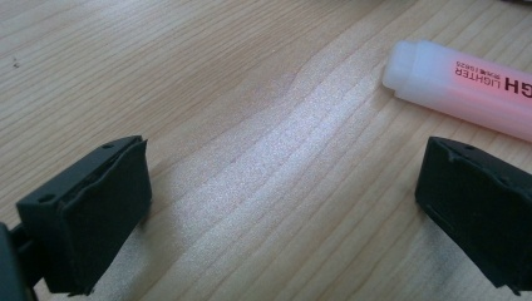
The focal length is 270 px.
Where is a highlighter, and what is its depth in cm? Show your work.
Position in the image: (461, 84)
Endpoints: (454, 116), (474, 56)
Apparent span = √((474 − 454)² + (116 − 56)²) = 63 px
Actual span ≈ 2.4 cm
Depth = focal length × actual span / apparent span = 270 × 2.4 / 63 = 10.3 cm
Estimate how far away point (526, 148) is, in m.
0.10
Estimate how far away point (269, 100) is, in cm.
11.1
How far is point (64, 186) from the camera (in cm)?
5.6
